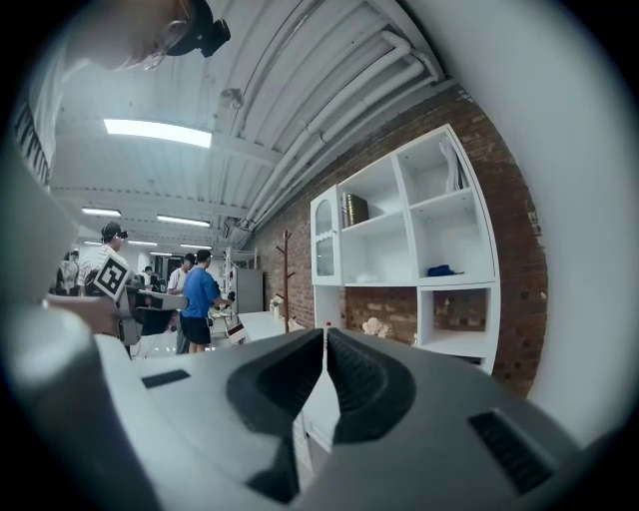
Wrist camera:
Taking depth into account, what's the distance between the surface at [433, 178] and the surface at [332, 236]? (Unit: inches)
~26.9 in
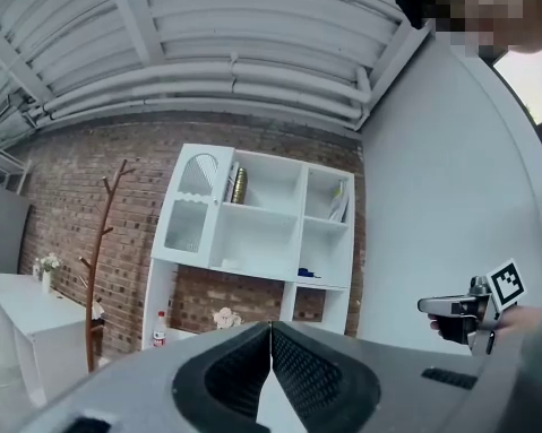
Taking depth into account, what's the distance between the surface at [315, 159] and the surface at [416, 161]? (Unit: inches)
~29.1 in
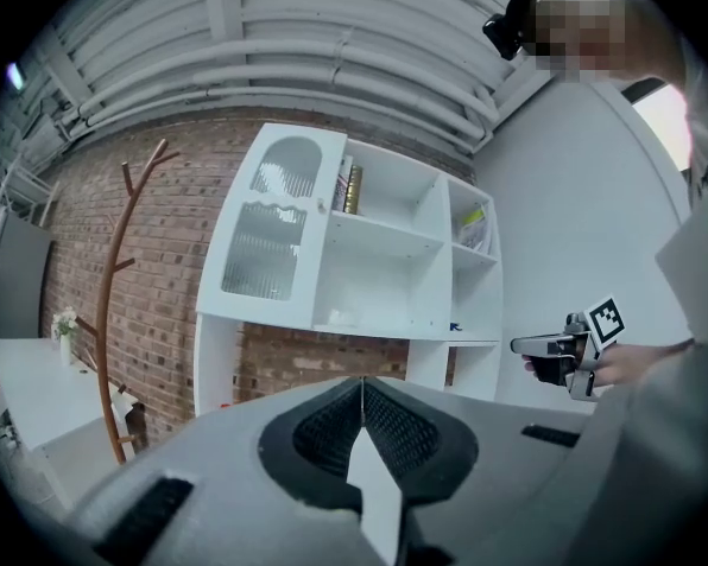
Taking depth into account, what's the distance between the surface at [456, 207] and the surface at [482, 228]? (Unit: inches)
~7.2 in
